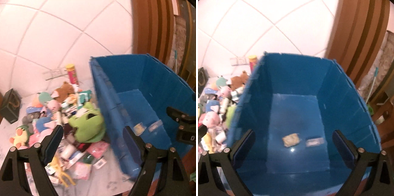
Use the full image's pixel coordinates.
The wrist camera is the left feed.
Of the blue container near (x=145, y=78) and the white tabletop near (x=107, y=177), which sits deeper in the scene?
the blue container
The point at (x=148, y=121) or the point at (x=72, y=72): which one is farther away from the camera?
the point at (x=72, y=72)
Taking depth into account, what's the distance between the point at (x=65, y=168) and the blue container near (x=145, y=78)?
74.0 cm
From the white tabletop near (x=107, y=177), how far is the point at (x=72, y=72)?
71.5 cm
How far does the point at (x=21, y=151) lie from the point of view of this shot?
5.4 cm
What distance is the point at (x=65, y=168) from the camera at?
31.5 cm
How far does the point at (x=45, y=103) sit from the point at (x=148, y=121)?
64.8 cm
